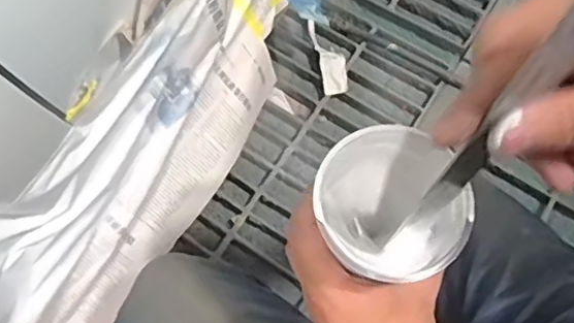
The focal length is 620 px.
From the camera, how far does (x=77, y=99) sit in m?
0.498

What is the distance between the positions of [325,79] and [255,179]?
181 mm

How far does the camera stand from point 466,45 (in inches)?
37.44

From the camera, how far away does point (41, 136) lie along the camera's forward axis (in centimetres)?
52.6

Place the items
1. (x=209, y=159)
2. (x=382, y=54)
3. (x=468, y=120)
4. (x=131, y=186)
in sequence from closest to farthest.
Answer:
(x=468, y=120)
(x=131, y=186)
(x=209, y=159)
(x=382, y=54)

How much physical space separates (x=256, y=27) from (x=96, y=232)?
0.310 meters

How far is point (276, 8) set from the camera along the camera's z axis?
0.774 m

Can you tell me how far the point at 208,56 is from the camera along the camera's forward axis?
27.21 inches

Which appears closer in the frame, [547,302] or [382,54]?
[547,302]

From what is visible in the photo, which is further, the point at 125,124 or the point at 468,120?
the point at 125,124

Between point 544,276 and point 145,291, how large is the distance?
364mm

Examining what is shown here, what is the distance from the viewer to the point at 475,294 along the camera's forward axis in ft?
1.933

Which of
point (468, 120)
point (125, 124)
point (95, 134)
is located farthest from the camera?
point (125, 124)

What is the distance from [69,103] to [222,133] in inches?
11.59

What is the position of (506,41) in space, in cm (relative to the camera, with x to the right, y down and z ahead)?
(8.3, -4.5, 23.3)

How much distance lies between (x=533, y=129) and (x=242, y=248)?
66.6 cm

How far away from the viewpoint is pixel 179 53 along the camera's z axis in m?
0.640

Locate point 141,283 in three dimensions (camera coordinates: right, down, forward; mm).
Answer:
(-127, 107, 539)

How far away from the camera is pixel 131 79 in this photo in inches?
22.05

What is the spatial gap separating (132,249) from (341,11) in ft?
1.632

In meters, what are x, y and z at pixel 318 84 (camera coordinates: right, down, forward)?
(0.048, -0.118, 0.941)

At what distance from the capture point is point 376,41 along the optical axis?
944 millimetres

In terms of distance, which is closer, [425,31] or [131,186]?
[131,186]
